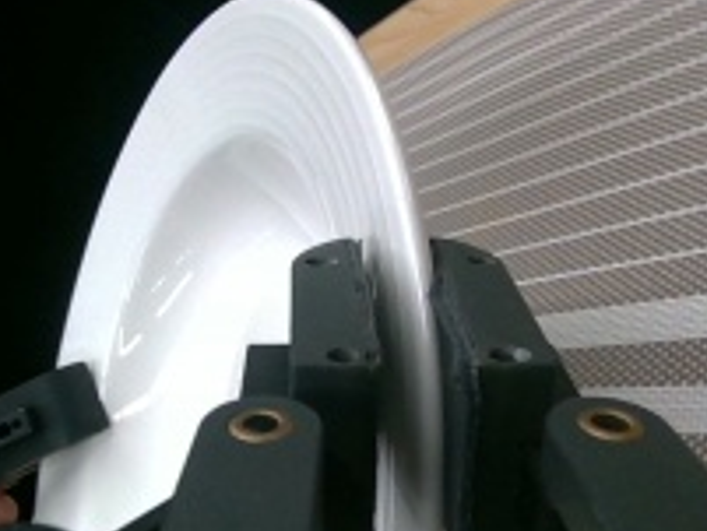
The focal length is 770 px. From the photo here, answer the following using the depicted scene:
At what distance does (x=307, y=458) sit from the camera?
6.6 cm

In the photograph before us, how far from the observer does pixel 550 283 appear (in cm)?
22.3

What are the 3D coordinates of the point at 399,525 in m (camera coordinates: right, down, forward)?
(0.005, 0.030, 0.089)

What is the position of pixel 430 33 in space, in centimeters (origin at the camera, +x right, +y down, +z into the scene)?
(3.7, -11.1, 36.6)

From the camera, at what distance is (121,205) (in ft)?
0.820

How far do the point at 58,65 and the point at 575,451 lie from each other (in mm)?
1279

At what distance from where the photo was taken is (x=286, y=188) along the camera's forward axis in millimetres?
190

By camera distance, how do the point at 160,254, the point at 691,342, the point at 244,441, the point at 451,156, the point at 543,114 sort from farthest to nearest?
the point at 451,156 > the point at 543,114 > the point at 160,254 > the point at 691,342 > the point at 244,441

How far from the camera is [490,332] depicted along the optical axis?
0.265 feet

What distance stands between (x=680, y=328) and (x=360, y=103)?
105mm

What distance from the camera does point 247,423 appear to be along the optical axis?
7.2cm

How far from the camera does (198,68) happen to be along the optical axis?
20.4cm

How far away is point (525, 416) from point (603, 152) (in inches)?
6.79

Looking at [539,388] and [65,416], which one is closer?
[539,388]

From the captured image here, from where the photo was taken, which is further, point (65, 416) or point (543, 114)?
point (543, 114)

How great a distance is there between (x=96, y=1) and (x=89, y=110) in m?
0.181

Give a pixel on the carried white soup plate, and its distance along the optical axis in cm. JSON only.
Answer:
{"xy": [237, 191], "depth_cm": 20.8}

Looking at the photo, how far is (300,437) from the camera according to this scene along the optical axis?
0.069 m
